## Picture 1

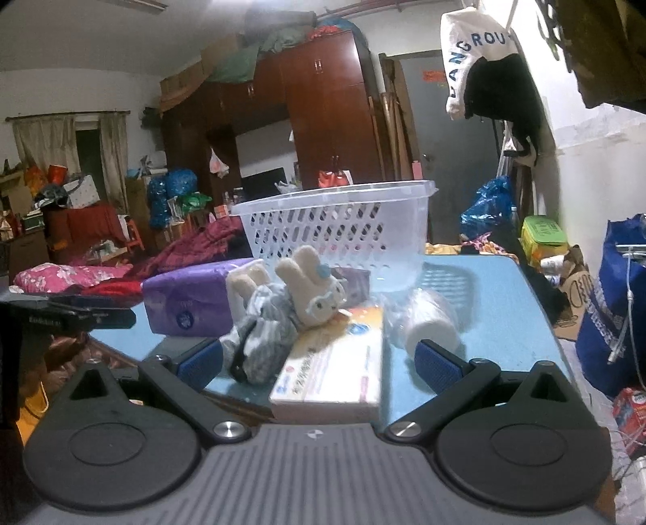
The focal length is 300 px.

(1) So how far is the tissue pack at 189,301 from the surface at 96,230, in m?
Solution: 3.22 meters
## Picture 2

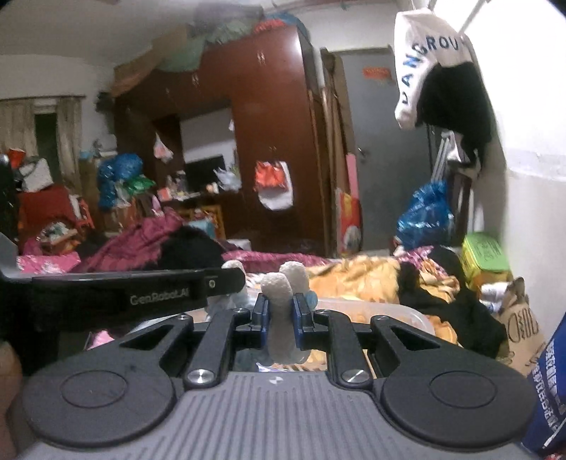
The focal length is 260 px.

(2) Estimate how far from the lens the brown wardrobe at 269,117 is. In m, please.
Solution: 2.29 meters
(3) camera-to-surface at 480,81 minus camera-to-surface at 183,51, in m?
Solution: -1.50 meters
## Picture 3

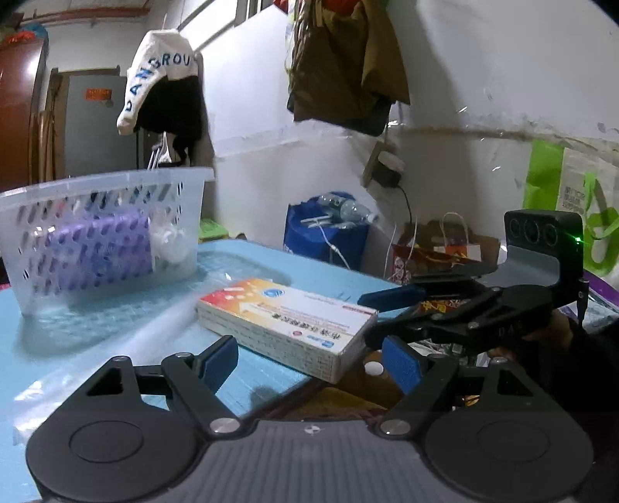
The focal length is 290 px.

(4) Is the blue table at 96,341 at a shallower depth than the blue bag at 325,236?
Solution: yes
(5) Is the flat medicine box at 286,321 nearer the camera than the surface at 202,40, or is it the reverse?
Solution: the flat medicine box at 286,321
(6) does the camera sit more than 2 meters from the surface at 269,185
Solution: no
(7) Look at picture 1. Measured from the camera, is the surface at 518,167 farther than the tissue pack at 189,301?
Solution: yes
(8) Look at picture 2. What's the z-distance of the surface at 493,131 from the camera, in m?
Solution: 0.80 meters
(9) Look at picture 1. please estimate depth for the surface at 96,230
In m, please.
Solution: 2.55 meters
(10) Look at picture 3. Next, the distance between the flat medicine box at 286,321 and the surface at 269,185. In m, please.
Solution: 0.97 meters
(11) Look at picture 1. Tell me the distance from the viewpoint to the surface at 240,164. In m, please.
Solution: 3.53 meters
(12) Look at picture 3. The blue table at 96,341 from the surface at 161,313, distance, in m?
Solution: 0.07 meters
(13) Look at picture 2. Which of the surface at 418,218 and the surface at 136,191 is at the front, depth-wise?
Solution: the surface at 418,218
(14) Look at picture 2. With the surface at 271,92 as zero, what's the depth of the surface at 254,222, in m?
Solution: 0.44 meters
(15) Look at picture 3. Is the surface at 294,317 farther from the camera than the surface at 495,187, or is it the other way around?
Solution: the surface at 495,187
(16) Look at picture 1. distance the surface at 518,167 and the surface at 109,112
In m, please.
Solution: 4.48 meters
